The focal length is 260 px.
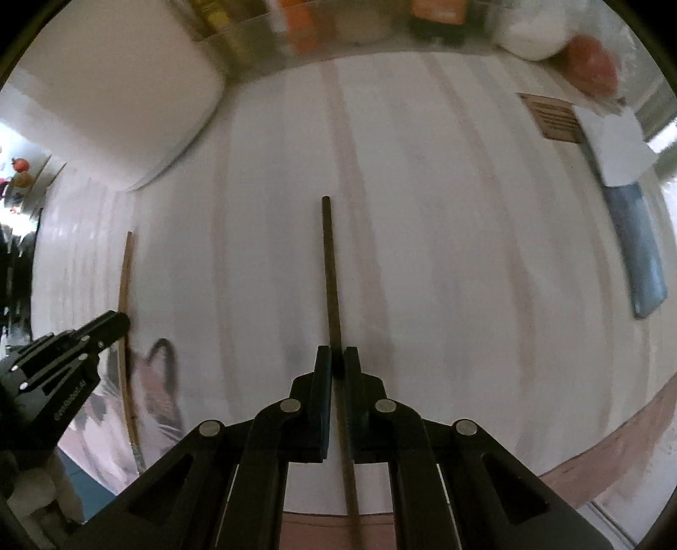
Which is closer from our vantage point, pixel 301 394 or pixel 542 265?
pixel 301 394

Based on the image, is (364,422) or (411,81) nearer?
(364,422)

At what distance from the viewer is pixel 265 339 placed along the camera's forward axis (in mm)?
148

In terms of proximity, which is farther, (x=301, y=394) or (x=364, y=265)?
(x=364, y=265)

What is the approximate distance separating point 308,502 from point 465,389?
0.414ft

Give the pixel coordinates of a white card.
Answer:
(615, 147)

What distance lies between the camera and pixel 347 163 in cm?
15.0

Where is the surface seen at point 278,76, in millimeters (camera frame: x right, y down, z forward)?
(-51, -186, 169)

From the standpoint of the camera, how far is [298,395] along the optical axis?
85 mm

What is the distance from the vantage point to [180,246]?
16.5 centimetres

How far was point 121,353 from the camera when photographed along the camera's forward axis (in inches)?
6.54

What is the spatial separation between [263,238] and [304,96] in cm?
12.1

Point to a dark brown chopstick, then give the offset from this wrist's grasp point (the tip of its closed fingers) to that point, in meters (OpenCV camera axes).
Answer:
(329, 262), offset (-0.005, -0.051, 0.016)

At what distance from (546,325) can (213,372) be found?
8.38 inches

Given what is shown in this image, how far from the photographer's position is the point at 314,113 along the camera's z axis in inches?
6.23

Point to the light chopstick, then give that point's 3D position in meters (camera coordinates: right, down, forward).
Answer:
(125, 275), at (-0.185, -0.011, 0.174)

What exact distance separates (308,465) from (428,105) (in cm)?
25.5

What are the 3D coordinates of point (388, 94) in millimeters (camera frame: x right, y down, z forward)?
(38, -143, 151)

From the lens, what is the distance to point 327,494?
0.428ft

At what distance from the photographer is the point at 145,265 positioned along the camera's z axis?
0.171 m
